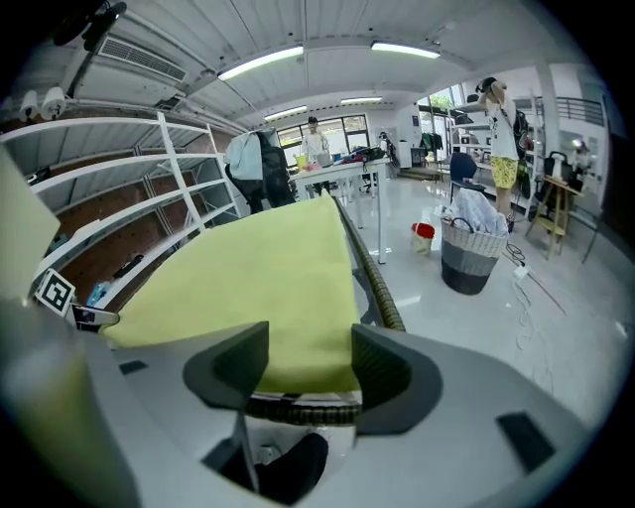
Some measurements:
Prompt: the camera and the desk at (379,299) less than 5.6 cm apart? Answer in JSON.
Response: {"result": false}

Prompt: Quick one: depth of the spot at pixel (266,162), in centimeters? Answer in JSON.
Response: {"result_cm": 98.9}

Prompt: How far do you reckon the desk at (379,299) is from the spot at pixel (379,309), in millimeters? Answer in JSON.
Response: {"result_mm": 10}

